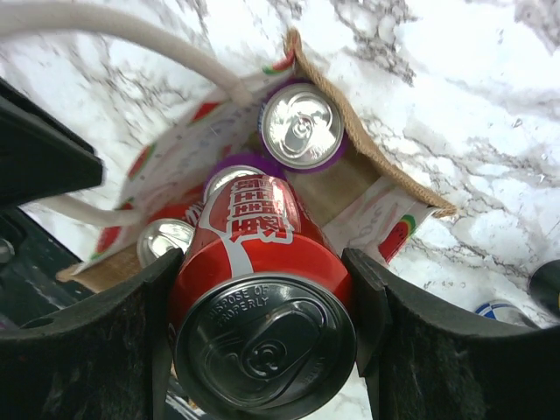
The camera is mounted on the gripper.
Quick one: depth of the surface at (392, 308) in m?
Roughly 0.089 metres.
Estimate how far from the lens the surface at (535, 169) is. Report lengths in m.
Its depth is about 0.323 metres.
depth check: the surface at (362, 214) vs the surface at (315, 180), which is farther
The more distant is the surface at (315, 180).
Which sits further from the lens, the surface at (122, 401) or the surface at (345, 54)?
The surface at (345, 54) is the more distant one.
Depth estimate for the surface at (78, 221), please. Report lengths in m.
Maybe 0.384 metres.
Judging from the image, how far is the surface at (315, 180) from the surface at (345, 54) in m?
Looks like 0.120 metres.
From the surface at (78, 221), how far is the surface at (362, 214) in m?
Roughly 0.311 metres.
